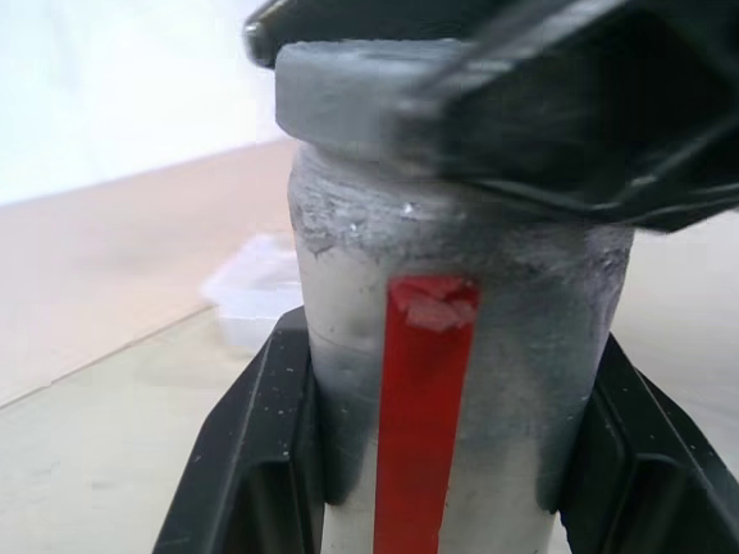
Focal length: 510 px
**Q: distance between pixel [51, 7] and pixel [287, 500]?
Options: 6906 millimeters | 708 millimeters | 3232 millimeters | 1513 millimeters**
708 millimeters

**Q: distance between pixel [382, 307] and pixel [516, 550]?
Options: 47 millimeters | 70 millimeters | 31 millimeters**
47 millimeters

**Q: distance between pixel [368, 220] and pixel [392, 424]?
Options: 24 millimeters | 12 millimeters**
24 millimeters

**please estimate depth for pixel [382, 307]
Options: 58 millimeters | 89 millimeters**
58 millimeters

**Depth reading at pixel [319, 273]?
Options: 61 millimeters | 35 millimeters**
61 millimeters

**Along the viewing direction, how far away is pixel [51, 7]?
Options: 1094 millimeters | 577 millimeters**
577 millimeters

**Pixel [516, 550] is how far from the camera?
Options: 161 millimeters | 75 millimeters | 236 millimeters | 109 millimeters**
75 millimeters

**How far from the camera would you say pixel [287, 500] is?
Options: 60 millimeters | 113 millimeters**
60 millimeters

